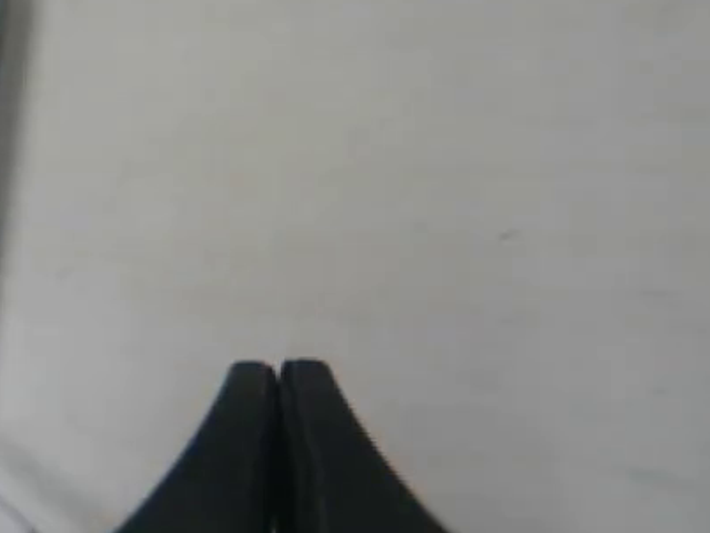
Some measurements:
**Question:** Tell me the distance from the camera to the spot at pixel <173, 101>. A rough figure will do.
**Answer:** 25 cm

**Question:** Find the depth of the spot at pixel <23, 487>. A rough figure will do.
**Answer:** 23 cm

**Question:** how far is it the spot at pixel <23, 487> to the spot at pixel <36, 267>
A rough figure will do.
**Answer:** 6 cm

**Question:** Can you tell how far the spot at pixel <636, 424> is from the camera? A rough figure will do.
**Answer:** 20 cm

